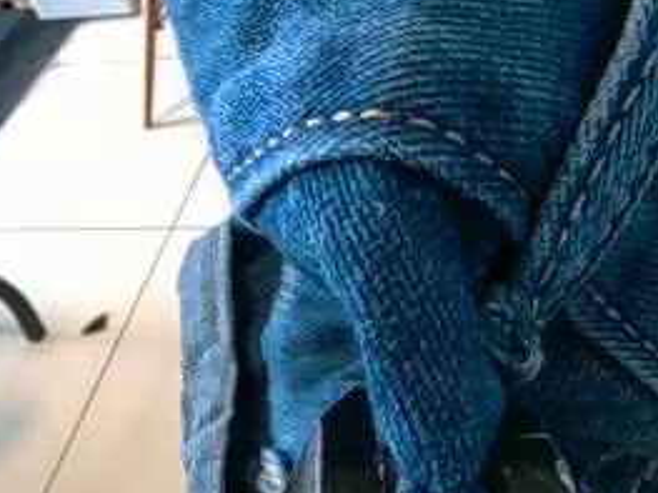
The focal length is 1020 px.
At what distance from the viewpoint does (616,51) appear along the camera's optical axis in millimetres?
101

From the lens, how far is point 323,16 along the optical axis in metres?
0.103

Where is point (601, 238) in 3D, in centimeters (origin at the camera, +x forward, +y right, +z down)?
(10.1, 2.7, -0.1)

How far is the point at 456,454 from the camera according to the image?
0.264 feet

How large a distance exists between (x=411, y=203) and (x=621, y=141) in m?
0.023

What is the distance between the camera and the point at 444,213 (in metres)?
0.094

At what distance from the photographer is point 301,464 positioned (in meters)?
0.083

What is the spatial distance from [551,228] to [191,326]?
0.076 m

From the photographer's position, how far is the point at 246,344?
4.98 inches

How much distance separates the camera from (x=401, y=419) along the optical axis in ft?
0.269

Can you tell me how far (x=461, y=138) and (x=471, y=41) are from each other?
1.0 cm

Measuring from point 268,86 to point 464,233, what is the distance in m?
0.025

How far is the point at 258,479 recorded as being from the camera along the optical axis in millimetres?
121

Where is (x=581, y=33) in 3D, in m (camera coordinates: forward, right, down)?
(0.101, 0.025, -0.021)

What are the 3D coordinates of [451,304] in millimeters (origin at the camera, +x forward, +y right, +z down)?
(89, 11, 5)

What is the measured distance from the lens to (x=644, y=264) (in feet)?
0.359

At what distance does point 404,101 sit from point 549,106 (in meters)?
0.015
